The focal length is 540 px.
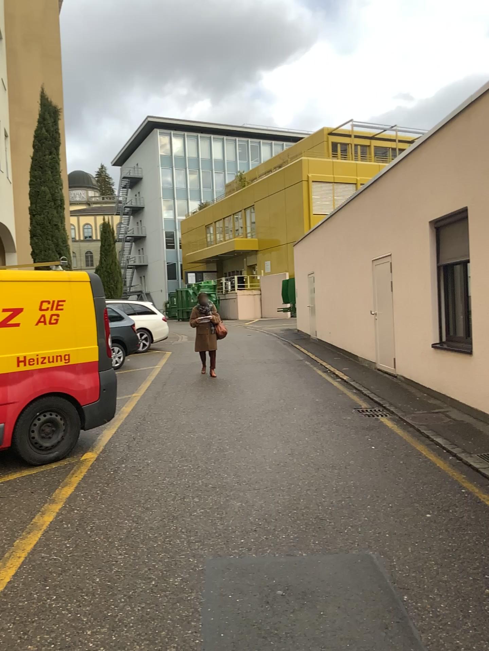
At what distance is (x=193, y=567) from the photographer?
3.14 meters

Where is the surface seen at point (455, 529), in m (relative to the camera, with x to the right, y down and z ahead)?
(1.40, 1.39, 3.55)

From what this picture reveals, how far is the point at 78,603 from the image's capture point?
2.81 metres

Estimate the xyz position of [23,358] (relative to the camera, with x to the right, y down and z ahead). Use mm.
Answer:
(-2038, 372, 4996)

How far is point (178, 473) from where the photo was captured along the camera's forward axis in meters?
4.69

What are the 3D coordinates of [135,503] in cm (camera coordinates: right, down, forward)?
(-82, 140, 408)

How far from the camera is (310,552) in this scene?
3.33m

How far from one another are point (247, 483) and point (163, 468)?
0.84m

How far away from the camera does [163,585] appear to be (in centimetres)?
296

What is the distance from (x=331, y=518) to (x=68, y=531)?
1801mm

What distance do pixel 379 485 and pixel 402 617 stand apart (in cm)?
171

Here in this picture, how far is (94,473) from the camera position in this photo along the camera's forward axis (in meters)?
4.81

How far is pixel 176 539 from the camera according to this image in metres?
3.49

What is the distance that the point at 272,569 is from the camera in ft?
10.00

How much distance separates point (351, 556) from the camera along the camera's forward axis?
314 centimetres
